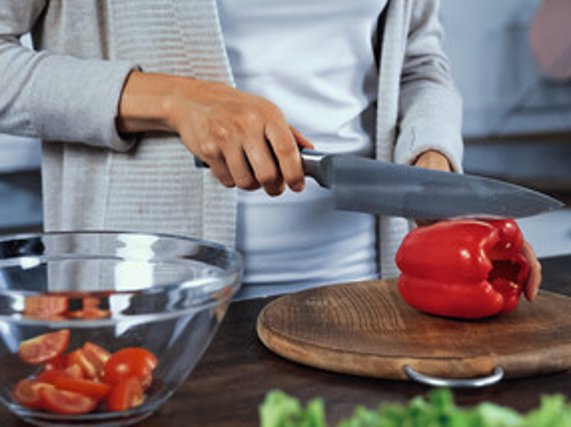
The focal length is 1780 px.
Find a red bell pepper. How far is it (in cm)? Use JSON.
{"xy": [464, 268], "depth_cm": 152.4}
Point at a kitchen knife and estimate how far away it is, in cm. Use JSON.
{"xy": [416, 190], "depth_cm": 154.5}
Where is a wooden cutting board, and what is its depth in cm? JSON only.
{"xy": [422, 336], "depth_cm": 145.5}
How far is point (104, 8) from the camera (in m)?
1.68
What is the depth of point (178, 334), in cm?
128.5
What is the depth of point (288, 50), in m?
1.73
